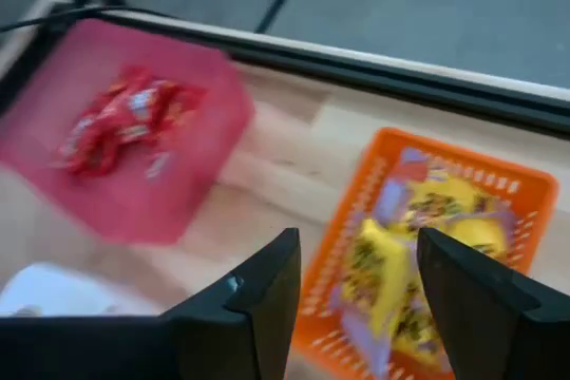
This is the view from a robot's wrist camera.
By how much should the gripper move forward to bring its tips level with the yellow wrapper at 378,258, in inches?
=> ~2.9 inches
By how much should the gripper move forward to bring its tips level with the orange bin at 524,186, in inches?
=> ~3.6 inches
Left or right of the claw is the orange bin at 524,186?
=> Right
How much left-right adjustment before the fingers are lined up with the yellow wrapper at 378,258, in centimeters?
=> Right 1.3 centimeters
